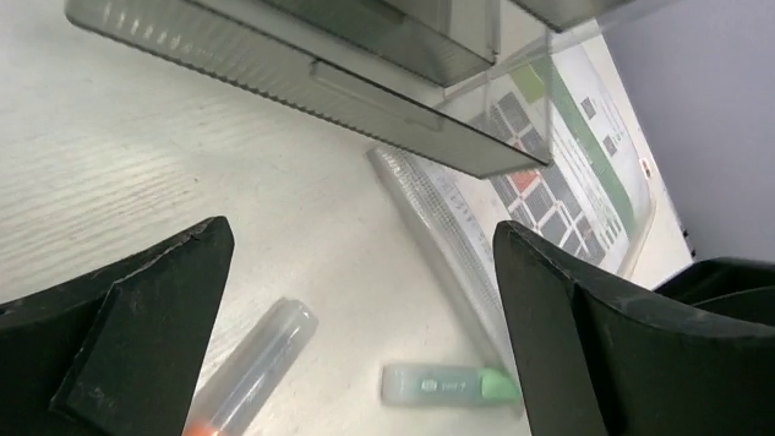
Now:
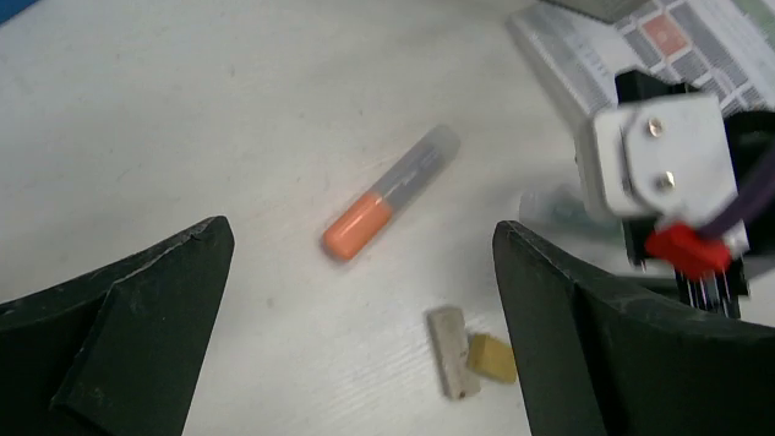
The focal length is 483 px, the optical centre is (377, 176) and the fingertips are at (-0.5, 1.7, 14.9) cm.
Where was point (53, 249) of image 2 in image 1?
out of view
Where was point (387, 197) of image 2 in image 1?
[225, 428]
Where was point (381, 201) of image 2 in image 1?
out of view
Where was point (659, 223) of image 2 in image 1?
out of view
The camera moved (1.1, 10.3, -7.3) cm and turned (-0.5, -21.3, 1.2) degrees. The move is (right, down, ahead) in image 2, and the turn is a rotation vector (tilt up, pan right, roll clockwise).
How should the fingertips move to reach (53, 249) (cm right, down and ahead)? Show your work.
In image 1: out of view, so can't triangulate
Estimated depth: about 26.9 cm
Right of the camera: about -18.3 cm
Down from the camera: about 4.1 cm
Offset = (right, down, depth) - fingertips = (-18.3, 4.1, 26.9) - (-0.5, 1.7, 14.9) = (-17.8, 2.4, 12.0) cm
Would the fingertips close on that exact spot? no
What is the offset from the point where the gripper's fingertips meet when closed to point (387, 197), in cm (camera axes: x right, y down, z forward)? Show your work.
In image 1: (225, 428)
Lens distortion: small
Without the rotation = (225, 428) rotated by (0.5, 21.3, -1.2) degrees = (415, 413)
Shift in y = 413 - 197 = 216 px
Pixels from centre = 413 - 176 = 237 px
Depth = (focal length * move down - pixels from centre * move ahead) / shift = (483 * 10.3 - 237 * (-7.3)) / 216 = (4974.9 - (-1730.1)) / 216 = 6705 / 216 = 31.0 cm
Right of the camera = (x - centre x) * depth / focal length = (387 - 377) * 31.0 / 483 = 0.6 cm
Down from the camera = (y - centre y) * depth / focal length = (197 - 176) * 31.0 / 483 = 1.3 cm
Offset = (right, down, depth) - fingertips = (0.6, 1.3, 31.0) - (-0.5, 1.7, 14.9) = (1.1, -0.4, 16.1) cm
Would the fingertips close on that exact spot? no
